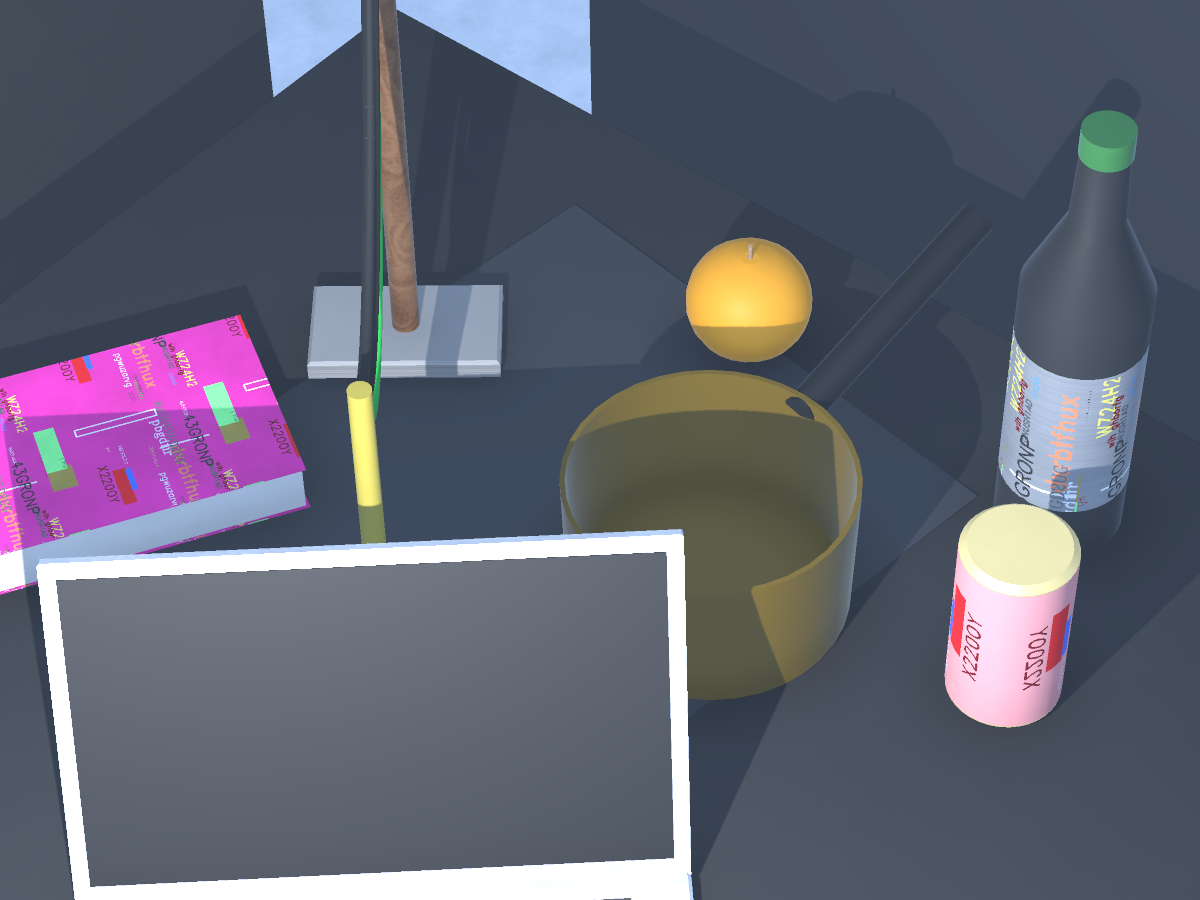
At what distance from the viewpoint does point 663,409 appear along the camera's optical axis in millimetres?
1906

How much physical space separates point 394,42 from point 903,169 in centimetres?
61.1

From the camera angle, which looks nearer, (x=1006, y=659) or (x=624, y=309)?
(x=1006, y=659)

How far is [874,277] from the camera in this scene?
2.081 m

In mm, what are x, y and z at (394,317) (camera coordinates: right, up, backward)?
(-127, 82, -2023)

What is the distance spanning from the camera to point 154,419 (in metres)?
1.955

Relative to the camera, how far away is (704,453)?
1.938 meters

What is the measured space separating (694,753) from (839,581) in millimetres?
126

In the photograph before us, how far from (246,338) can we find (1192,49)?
636 mm

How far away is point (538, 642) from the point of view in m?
1.694

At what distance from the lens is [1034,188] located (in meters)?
2.289

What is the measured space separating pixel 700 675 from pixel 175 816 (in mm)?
306

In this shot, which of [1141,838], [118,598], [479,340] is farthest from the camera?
[479,340]

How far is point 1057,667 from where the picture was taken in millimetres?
1810

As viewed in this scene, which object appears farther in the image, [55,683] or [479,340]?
[479,340]

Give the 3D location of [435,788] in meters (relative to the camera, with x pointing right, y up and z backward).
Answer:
(-0.087, -0.179, -1.728)

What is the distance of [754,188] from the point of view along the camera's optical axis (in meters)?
2.499

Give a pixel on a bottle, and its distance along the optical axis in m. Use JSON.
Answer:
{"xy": [1080, 348], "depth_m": 1.793}
